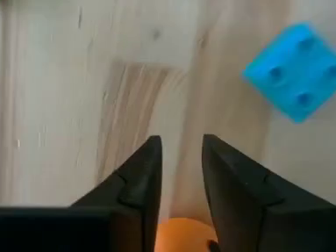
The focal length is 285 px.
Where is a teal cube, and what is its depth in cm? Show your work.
Location: (299, 71)
Edges: (269, 101), (327, 42)
Span in the image = √((327 − 269)² + (101 − 42)²) = 83 px
Actual span ≈ 3.4 cm
Depth = focal length × actual span ÷ span in the image = 285 × 3.4 ÷ 83 = 11.7 cm
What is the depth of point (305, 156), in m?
0.15
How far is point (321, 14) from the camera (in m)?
0.14
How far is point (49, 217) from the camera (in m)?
0.04
